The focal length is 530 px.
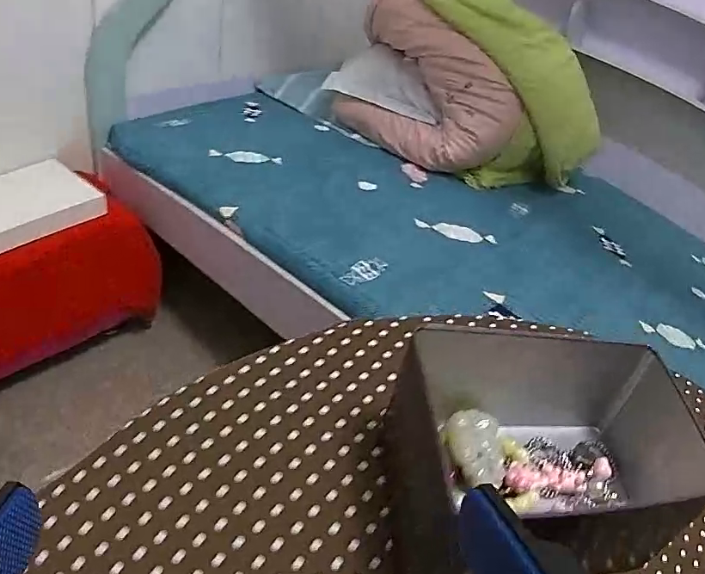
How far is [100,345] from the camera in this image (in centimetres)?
119.3

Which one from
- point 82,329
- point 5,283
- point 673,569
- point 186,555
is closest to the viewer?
point 186,555

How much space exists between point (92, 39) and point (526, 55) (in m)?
1.07

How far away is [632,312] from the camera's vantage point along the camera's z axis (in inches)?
37.71

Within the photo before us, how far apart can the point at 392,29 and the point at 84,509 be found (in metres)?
1.37

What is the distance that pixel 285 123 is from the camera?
4.605 feet

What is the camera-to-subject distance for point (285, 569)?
19.1 cm

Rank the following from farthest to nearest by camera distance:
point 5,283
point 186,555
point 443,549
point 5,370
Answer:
1. point 5,370
2. point 5,283
3. point 186,555
4. point 443,549

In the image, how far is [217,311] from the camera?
137.8 centimetres

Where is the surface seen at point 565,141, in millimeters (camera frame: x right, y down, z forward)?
(559, -377, 1255)

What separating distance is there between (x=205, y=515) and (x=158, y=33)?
4.453 feet

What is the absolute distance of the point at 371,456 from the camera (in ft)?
0.81

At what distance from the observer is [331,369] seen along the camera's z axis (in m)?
0.29

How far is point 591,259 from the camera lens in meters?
1.11

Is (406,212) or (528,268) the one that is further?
(406,212)

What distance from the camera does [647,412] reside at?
9.61 inches

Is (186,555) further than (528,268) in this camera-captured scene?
No

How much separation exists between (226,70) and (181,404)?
1434mm

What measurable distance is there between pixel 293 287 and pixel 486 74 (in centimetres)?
72.6

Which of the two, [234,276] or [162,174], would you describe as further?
[162,174]

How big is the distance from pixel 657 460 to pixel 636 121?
1.53m

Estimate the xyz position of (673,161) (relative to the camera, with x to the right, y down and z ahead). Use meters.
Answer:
(1.011, -0.402, 1.388)

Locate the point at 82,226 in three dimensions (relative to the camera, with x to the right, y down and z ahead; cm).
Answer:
(-56.0, -13.8, 100.6)
